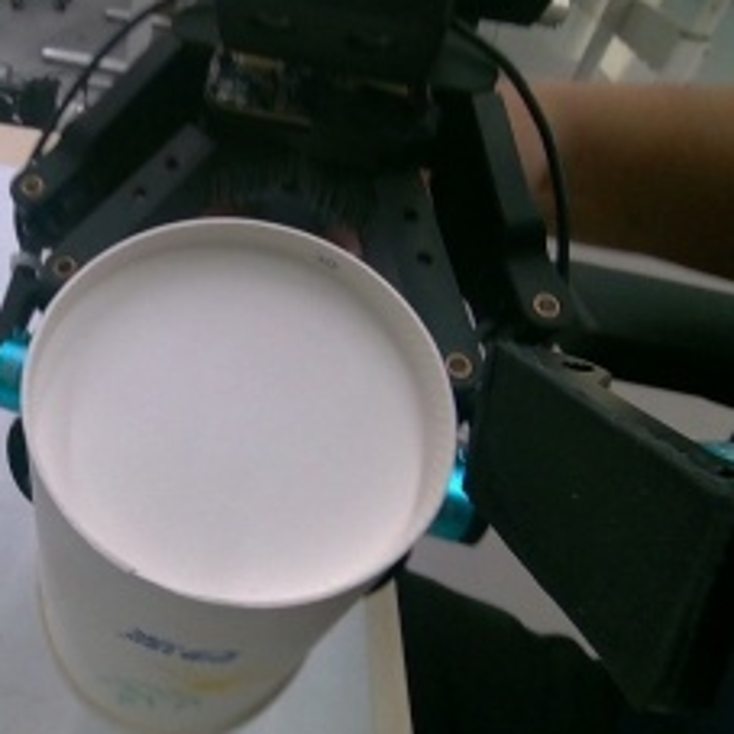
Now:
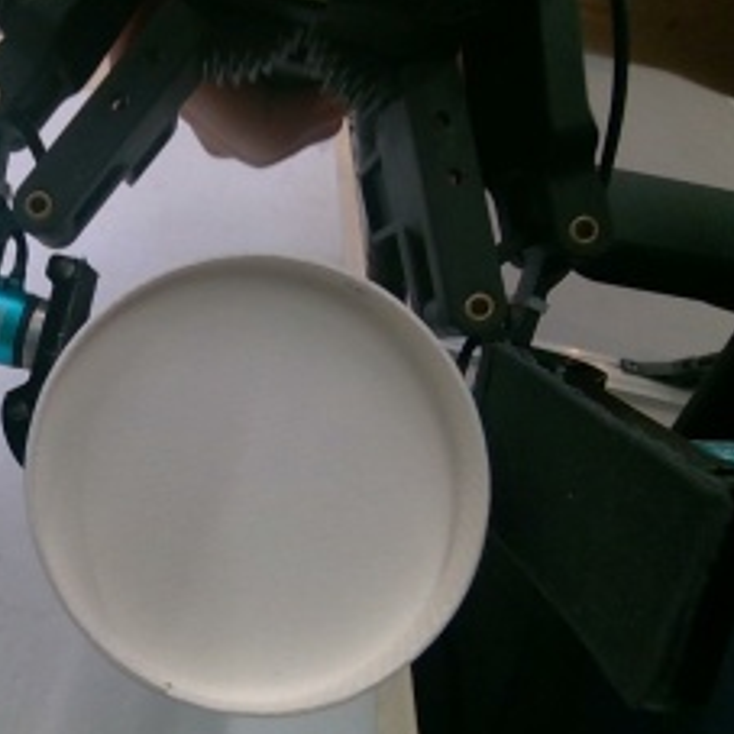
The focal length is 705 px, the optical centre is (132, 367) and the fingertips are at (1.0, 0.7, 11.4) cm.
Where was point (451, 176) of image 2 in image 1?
[421, 259]
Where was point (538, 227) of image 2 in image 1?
[507, 313]
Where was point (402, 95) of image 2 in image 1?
[378, 202]
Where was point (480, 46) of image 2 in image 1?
[441, 167]
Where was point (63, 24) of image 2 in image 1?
[97, 139]
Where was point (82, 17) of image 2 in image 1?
[114, 135]
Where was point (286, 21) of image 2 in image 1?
[280, 143]
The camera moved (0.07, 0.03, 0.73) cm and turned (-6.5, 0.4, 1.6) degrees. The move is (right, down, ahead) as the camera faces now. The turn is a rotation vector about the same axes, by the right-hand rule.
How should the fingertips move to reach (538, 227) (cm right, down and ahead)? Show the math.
In image 1: (507, 313)
Lens distortion: too large to triangulate
Depth ≈ 12.6 cm
Right of the camera = (x - centre x) · depth / focal length = (538 - 132) · 12.6 / 705 = 7.3 cm
Down from the camera = (y - centre y) · depth / focal length = (227 - 367) · 12.6 / 705 = -2.5 cm
Offset = (right, down, depth) - fingertips = (7.3, -2.5, 12.6) - (1.0, 0.7, 11.4) = (6.3, -3.2, 1.2) cm
Between the fingers? no
